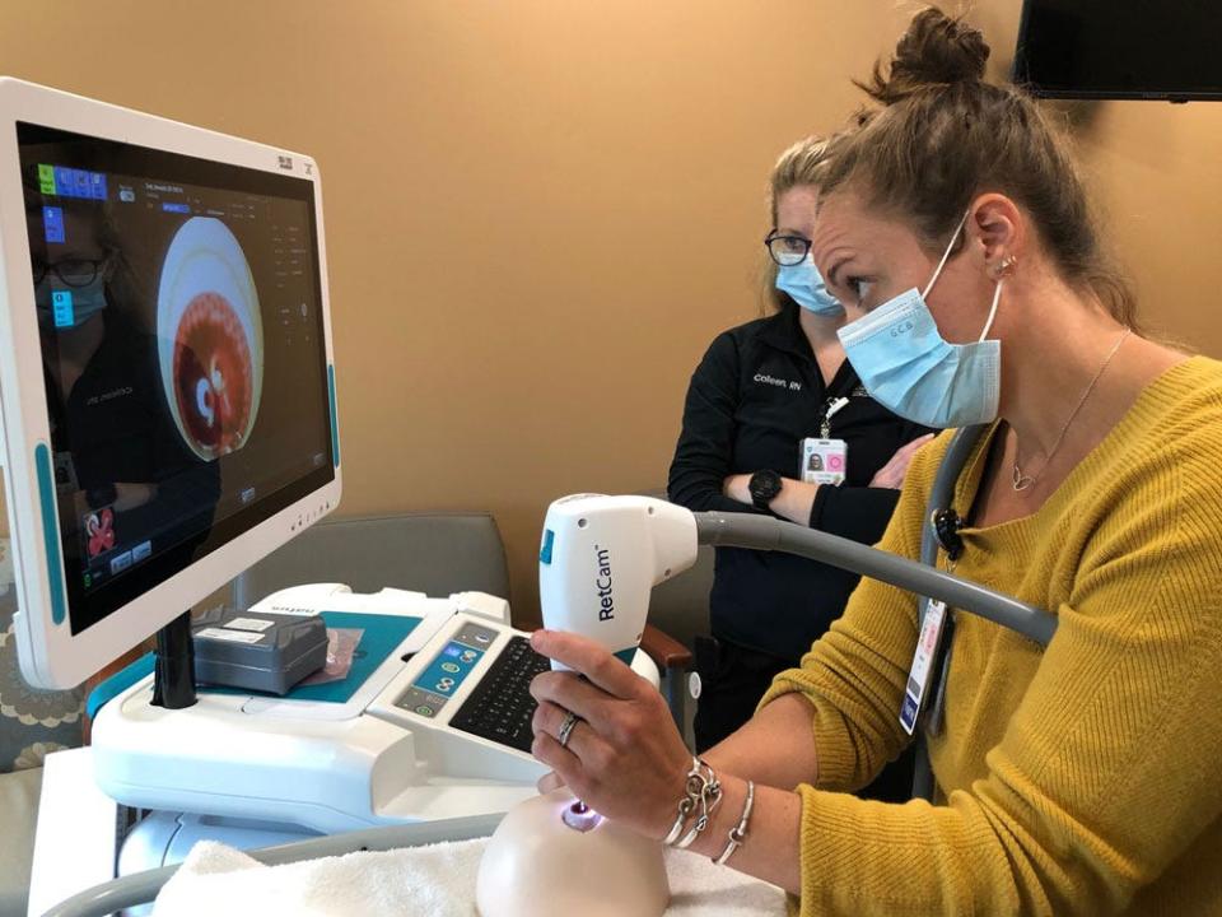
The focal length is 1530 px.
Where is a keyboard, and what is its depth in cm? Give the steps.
Pixel: (504, 698)
Edge pixels: (486, 738), (528, 642)
Span in the image = sqrt((528 - 486)^2 + (738 - 642)^2) = 105 px
True span: about 8.4 cm
Depth = focal length * true span / span in the image = 1530 * 8.4 / 105 = 122.4 cm
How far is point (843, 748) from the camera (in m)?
1.22
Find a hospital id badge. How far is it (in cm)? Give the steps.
Pixel: (922, 664)
Edge pixels: (905, 731), (938, 601)
Span in the image = sqrt((938 - 905)^2 + (731 - 601)^2) = 134 px
True span: about 10.4 cm
Depth = focal length * true span / span in the image = 1530 * 10.4 / 134 = 118.7 cm
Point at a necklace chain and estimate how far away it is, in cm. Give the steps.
Pixel: (1064, 429)
Edge pixels: (1018, 489), (1130, 329)
Span in the image = sqrt((1130 - 1018)^2 + (489 - 329)^2) = 195 px
True span: about 14.9 cm
Depth = focal length * true span / span in the image = 1530 * 14.9 / 195 = 116.9 cm
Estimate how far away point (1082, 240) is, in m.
1.16
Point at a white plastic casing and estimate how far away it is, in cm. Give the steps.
Pixel: (610, 564)
Edge pixels: (553, 666), (665, 501)
Span in the image = sqrt((665 - 553)^2 + (666 - 501)^2) = 199 px
True span: about 13.2 cm
Depth = focal length * true span / span in the image = 1530 * 13.2 / 199 = 101.5 cm
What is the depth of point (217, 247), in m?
1.16
